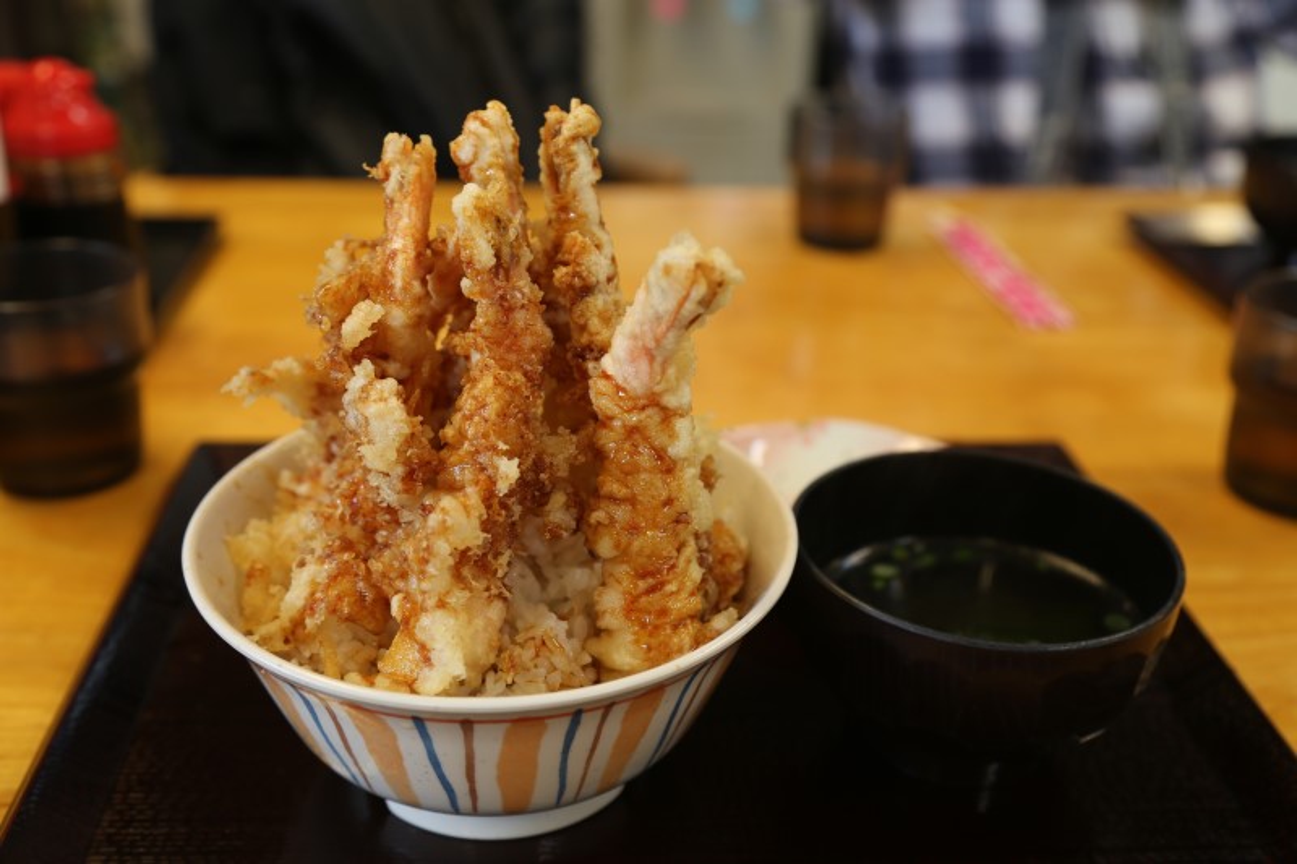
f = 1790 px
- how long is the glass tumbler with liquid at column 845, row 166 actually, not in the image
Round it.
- ~8cm
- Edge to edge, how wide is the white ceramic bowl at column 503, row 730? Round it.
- ~13cm
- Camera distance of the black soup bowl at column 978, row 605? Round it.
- ~55cm
